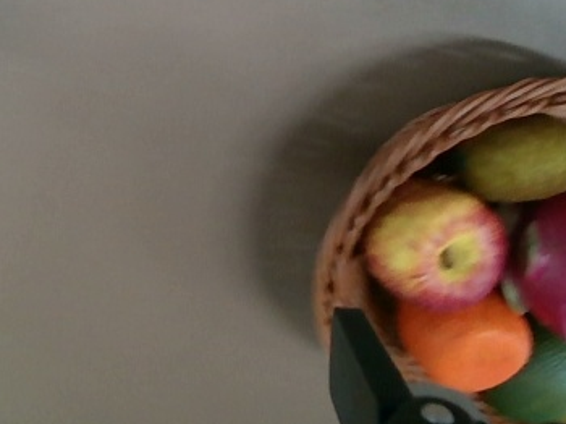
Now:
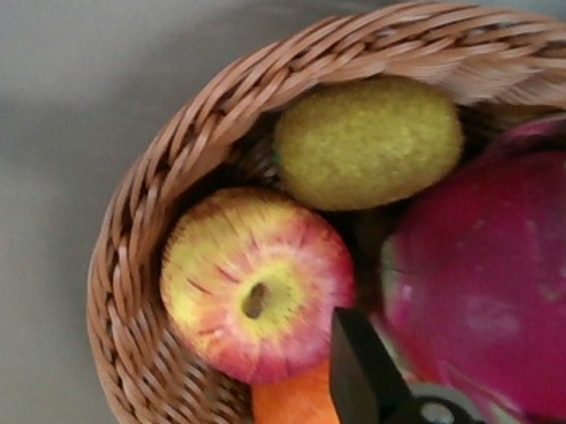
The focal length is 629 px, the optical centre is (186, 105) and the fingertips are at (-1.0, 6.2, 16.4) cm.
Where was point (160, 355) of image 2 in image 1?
[362, 288]
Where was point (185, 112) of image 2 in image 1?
[423, 132]
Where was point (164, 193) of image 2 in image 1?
[399, 183]
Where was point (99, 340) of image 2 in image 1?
[322, 275]
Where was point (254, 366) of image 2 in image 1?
[442, 300]
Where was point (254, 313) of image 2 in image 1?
[446, 266]
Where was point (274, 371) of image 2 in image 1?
[453, 304]
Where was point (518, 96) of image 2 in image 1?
out of view
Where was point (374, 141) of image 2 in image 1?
[542, 162]
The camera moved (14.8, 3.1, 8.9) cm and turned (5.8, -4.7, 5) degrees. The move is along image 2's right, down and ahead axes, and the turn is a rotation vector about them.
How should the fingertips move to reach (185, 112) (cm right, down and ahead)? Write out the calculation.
In image 1: (423, 132)
Lens distortion: small
Corrected for the turn = (423, 132) rotated by (-5.8, 4.7, -5) degrees = (491, 174)
Shift in x = 491 - 185 = 306 px
Pixels from centre = 491 - 186 = 305 px
Depth = (focal length * move right - pixels from centre * move ahead) / shift = (629 * 14.8 - 305 * 8.9) / 306 = (9309.2 - 2714.5) / 306 = 6594.7 / 306 = 21.6 cm
Right of the camera = (x - centre x) * depth / focal length = (185 - 186) * 21.6 / 629 = 0.0 cm
Down from the camera = (y - centre y) * depth / focal length = (112 - 105) * 21.6 / 629 = 0.2 cm
From the fingertips = (right, down, depth) - fingertips = (0.0, 0.2, 21.6) - (-1.0, 6.2, 16.4) = (1.0, -6.0, 5.2) cm
Between the fingers? no
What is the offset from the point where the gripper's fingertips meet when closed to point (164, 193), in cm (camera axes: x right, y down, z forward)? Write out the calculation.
In image 1: (399, 183)
Lens distortion: small
Corrected for the turn = (399, 183) rotated by (-5.8, 4.7, -5) degrees = (472, 230)
Shift in x = 472 - 164 = 308 px
Pixels from centre = 472 - 186 = 286 px
Depth = (focal length * move right - pixels from centre * move ahead) / shift = (629 * 14.8 - 286 * 8.9) / 308 = (9309.2 - 2545.4) / 308 = 6763.8 / 308 = 22.0 cm
Right of the camera = (x - centre x) * depth / focal length = (164 - 186) * 22.0 / 629 = -0.8 cm
Down from the camera = (y - centre y) * depth / focal length = (193 - 105) * 22.0 / 629 = 3.1 cm
From the fingertips = (right, down, depth) - fingertips = (-0.8, 3.1, 22.0) - (-1.0, 6.2, 16.4) = (0.2, -3.1, 5.6) cm
Between the fingers? no
